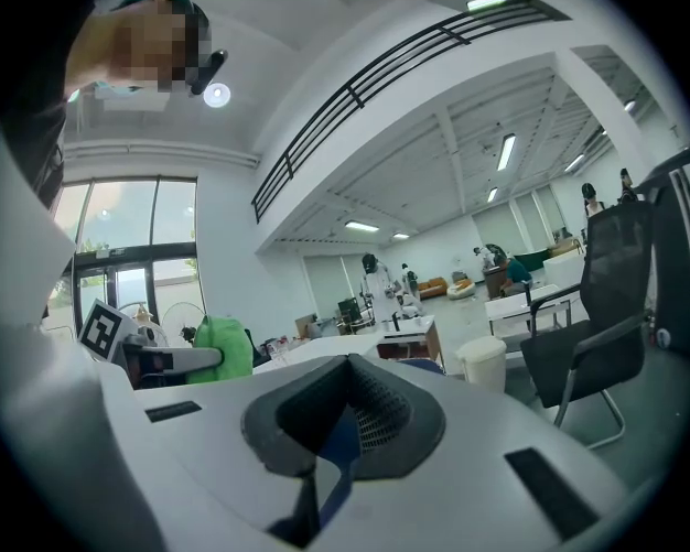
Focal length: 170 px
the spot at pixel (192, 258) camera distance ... 2.77 meters
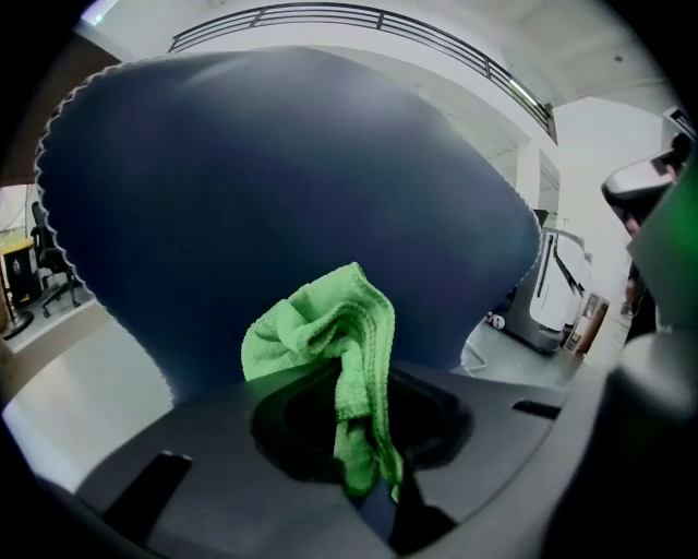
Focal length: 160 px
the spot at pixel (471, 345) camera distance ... 1.03 meters
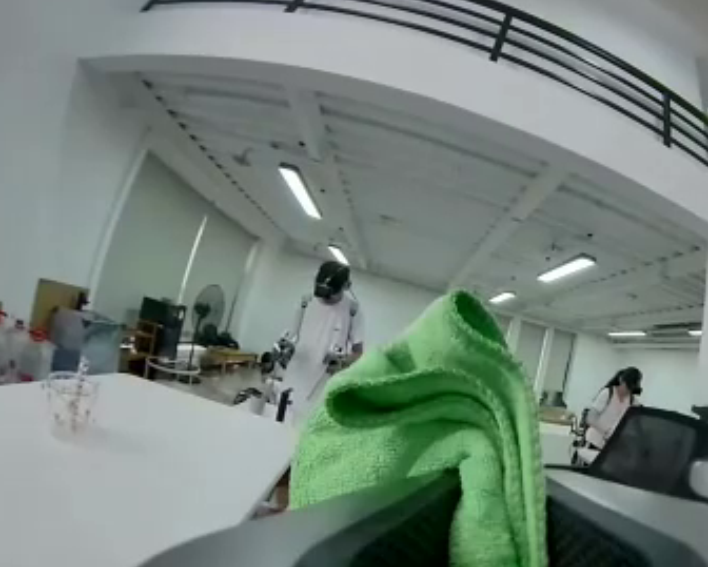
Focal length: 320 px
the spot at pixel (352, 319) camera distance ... 2.03 meters
